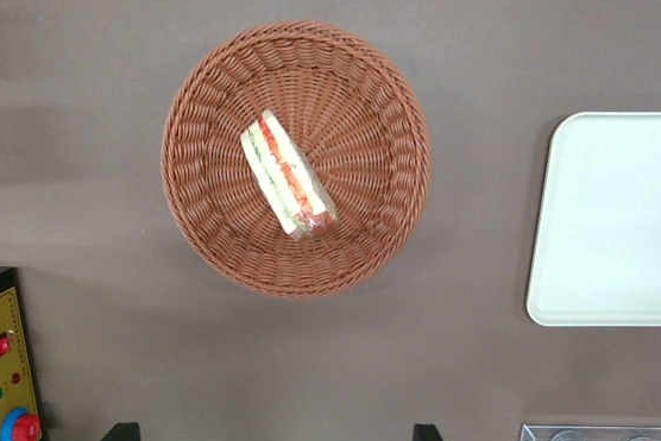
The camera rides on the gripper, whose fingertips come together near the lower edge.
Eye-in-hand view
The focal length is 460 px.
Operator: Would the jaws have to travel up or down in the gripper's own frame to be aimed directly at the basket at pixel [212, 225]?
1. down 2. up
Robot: 2
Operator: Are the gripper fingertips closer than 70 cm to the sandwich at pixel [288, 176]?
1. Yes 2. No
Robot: 1
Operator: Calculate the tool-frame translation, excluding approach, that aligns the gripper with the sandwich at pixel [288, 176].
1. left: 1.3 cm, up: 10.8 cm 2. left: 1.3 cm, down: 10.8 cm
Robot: 1
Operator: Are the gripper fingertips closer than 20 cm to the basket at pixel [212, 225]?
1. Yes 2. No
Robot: 2
